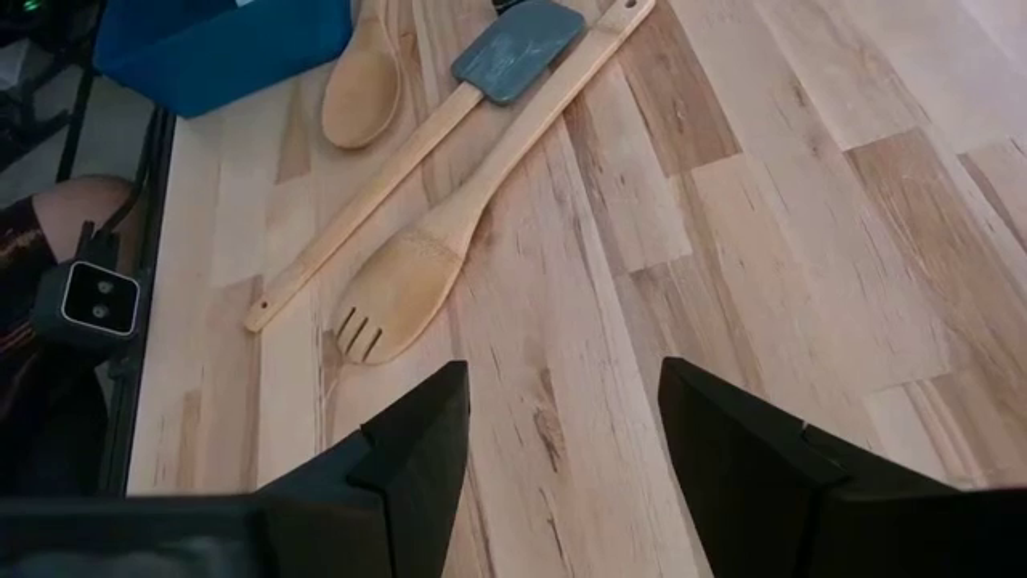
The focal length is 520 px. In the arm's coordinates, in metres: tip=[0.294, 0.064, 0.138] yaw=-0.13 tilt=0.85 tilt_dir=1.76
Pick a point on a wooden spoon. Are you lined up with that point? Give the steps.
Wooden spoon: pixel (361, 93)
Spot straight below the gripper: (656, 458)
Offset right in the image ≈ -0.185 m
Offset up in the image ≈ 0.261 m
Image right, in the arm's axes = (cos(yaw), sin(yaw)) = (cos(-0.13), sin(-0.13)) = (0.992, -0.130)
Image up, in the arm's axes = (-sin(yaw), cos(yaw)) = (0.130, 0.992)
Move = offset right × image right + offset up × image up = -0.185 × (0.992, -0.130) + 0.261 × (0.130, 0.992) = (-0.150, 0.283) m
Target = tip + move = (0.294, 0.064) + (-0.150, 0.283) = (0.144, 0.347) m
Length of the move = √((-0.150)² + 0.283²) = 0.320 m
Lined up (within 0.02 m)? 0.320 ≥ 0.02, so no
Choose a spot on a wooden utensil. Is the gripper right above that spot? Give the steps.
Wooden utensil: pixel (390, 304)
Spot straight below the gripper: (656, 458)
Offset right in the image ≈ -0.140 m
Offset up in the image ≈ 0.088 m
Image right, in the arm's axes = (cos(yaw), sin(yaw)) = (cos(-0.13), sin(-0.13)) = (0.992, -0.130)
Image up, in the arm's axes = (-sin(yaw), cos(yaw)) = (0.130, 0.992)
Move = offset right × image right + offset up × image up = -0.140 × (0.992, -0.130) + 0.088 × (0.130, 0.992) = (-0.127, 0.105) m
Target = tip + move = (0.294, 0.064) + (-0.127, 0.105) = (0.167, 0.169) m
Length of the move = √((-0.127)² + 0.105²) = 0.165 m
Lined up (within 0.02 m)? 0.165 ≥ 0.02, so no
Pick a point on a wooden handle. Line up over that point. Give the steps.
Wooden handle: pixel (286, 283)
Spot straight below the gripper: (656, 458)
Offset right in the image ≈ -0.224 m
Offset up in the image ≈ 0.114 m
Image right, in the arm's axes = (cos(yaw), sin(yaw)) = (cos(-0.13), sin(-0.13)) = (0.992, -0.130)
Image up, in the arm's axes = (-sin(yaw), cos(yaw)) = (0.130, 0.992)
Move = offset right × image right + offset up × image up = -0.224 × (0.992, -0.130) + 0.114 × (0.130, 0.992) = (-0.207, 0.142) m
Target = tip + move = (0.294, 0.064) + (-0.207, 0.142) = (0.087, 0.206) m
Length of the move = √((-0.207)² + 0.142²) = 0.251 m
Lined up before moving (within 0.02 m)? 0.251 ≥ 0.02, so no
